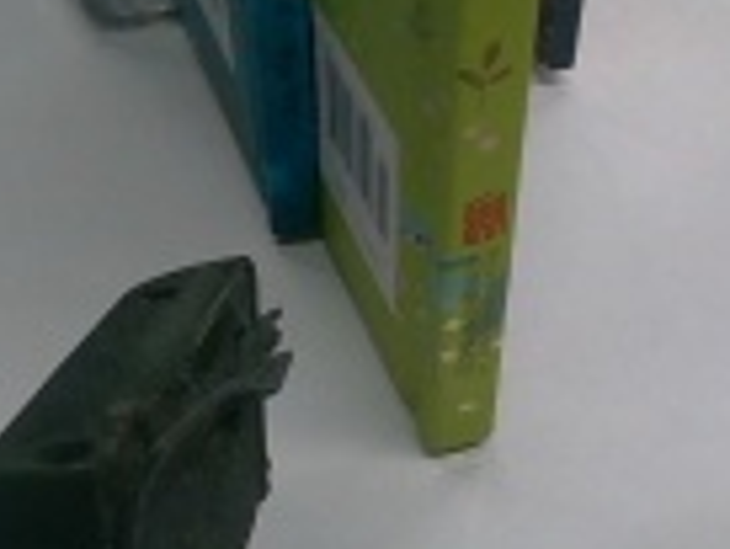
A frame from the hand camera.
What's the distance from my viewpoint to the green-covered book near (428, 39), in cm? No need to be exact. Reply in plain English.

The camera is separated from the green-covered book near (428, 39) by 13 cm.

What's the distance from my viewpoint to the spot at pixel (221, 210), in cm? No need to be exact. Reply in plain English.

The camera is separated from the spot at pixel (221, 210) by 20 cm.

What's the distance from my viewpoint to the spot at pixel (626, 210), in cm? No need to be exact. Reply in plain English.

The camera is separated from the spot at pixel (626, 210) by 22 cm.

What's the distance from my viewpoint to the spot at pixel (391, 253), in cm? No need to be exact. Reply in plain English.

The camera is separated from the spot at pixel (391, 253) by 16 cm.

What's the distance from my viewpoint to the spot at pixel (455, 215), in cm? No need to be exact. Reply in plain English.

The camera is separated from the spot at pixel (455, 215) by 14 cm.

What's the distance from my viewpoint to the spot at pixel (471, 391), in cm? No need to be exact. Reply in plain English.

The camera is separated from the spot at pixel (471, 391) by 16 cm.

